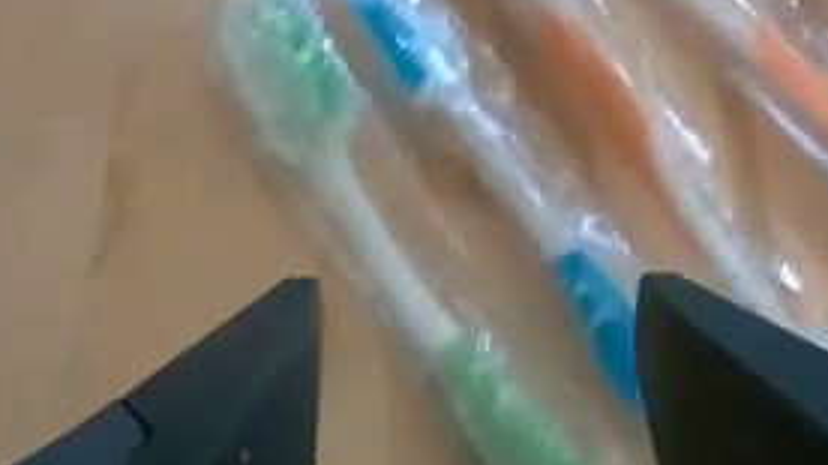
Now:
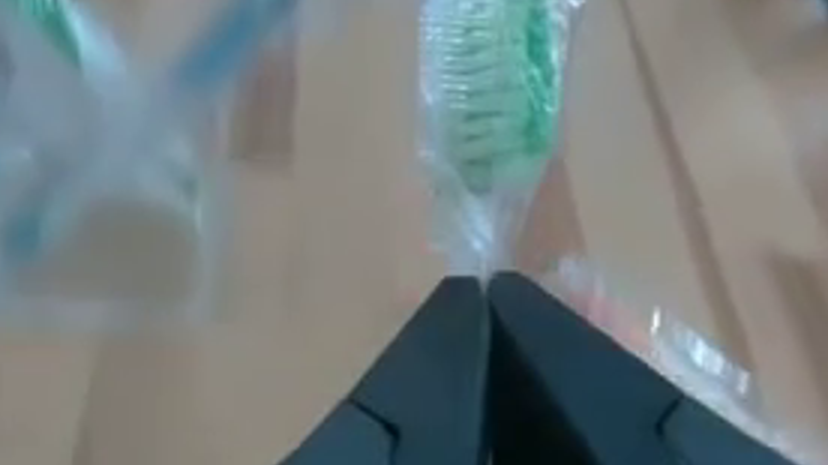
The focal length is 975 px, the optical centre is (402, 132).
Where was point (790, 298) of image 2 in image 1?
out of view
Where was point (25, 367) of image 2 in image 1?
out of view
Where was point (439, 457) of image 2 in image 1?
on the gripper
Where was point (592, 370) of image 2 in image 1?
on the gripper
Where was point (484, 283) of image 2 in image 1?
on the gripper
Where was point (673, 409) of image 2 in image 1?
on the gripper
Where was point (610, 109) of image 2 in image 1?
out of view
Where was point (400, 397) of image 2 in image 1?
on the gripper
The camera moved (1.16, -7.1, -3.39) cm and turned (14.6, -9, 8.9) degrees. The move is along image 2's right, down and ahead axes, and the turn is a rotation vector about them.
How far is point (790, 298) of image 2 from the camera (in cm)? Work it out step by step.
In image 1: out of view, so can't triangulate
Estimated depth ≈ 29.5 cm
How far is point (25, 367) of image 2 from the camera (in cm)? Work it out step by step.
In image 1: out of view, so can't triangulate
Estimated depth ≈ 22.9 cm
